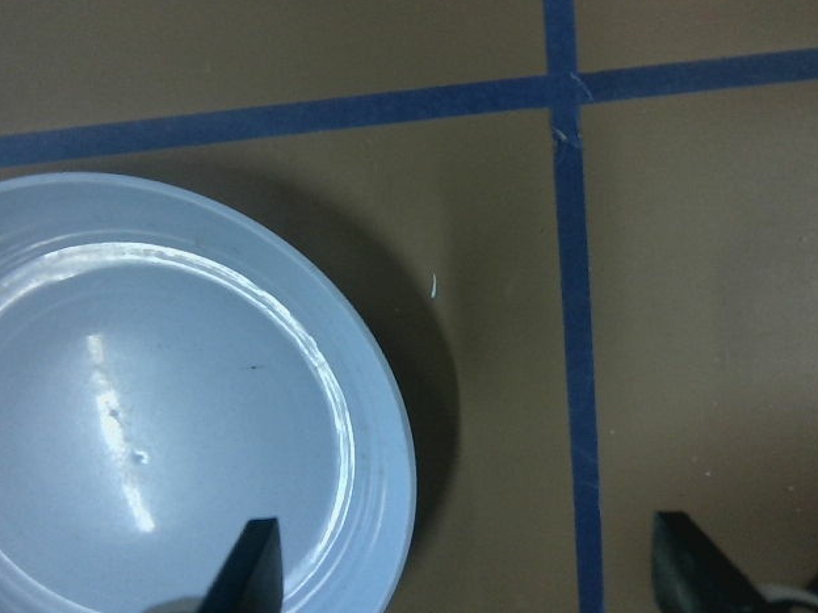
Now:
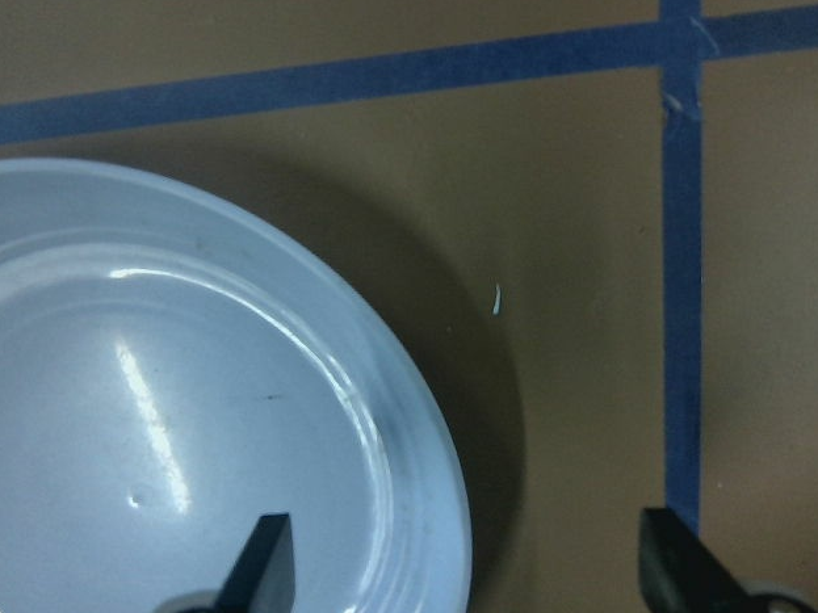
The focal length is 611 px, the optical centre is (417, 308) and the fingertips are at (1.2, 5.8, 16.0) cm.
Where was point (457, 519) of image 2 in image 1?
[406, 465]
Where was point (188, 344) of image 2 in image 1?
[185, 324]
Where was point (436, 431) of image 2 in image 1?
[388, 389]
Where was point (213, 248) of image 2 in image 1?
[209, 245]
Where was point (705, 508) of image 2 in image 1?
[603, 452]
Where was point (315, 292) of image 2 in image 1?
[293, 278]
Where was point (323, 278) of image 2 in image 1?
[300, 266]
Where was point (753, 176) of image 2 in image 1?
[621, 190]
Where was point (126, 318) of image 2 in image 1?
[134, 303]
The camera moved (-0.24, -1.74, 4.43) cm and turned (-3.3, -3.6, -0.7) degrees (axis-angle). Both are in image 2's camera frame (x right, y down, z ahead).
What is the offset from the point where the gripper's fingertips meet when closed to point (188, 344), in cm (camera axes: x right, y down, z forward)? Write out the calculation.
Match in image 1: (185, 324)
Lens distortion: small
With the camera's turn undone = (185, 324) rotated by (3.3, 3.6, 0.7) degrees = (228, 286)
Shift in y = 286 - 344 = -58 px
Pixels from centre = 286 - 308 = -22 px
Depth = (focal length * move down - pixels from centre * move ahead) / shift = (611 * (-1.74) - (-22) * 4.43) / (-58) = (-1063.14 - (-97.46)) / (-58) = -965.68 / (-58) = 16.6 cm
Right of the camera = (x - centre x) * depth / focal length = (188 - 417) * 16.6 / 611 = -6.2 cm
Down from the camera = (y - centre y) * depth / focal length = (344 - 308) * 16.6 / 611 = 1.0 cm
From the fingertips = (right, down, depth) - fingertips = (-6.2, 1.0, 16.6) - (1.2, 5.8, 16.0) = (-7.4, -4.8, 0.6) cm
If I closed now, would that point be between the fingertips? no
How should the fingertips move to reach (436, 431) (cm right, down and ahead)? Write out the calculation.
Match in image 1: (388, 389)
Lens distortion: small
With the camera's turn undone = (388, 389) rotated by (3.3, 3.6, 0.7) degrees = (426, 353)
Shift in y = 353 - 431 = -78 px
Pixels from centre = 353 - 308 = 45 px
Depth = (focal length * move down - pixels from centre * move ahead) / shift = (611 * (-1.74) - 45 * 4.43) / (-78) = (-1063.14 - 199.35) / (-78) = -1262.49 / (-78) = 16.2 cm
Right of the camera = (x - centre x) * depth / focal length = (436 - 417) * 16.2 / 611 = 0.5 cm
Down from the camera = (y - centre y) * depth / focal length = (431 - 308) * 16.2 / 611 = 3.3 cm
From the fingertips = (right, down, depth) - fingertips = (0.5, 3.3, 16.2) - (1.2, 5.8, 16.0) = (-0.7, -2.5, 0.2) cm
If I closed now, would that point be between the fingertips? no
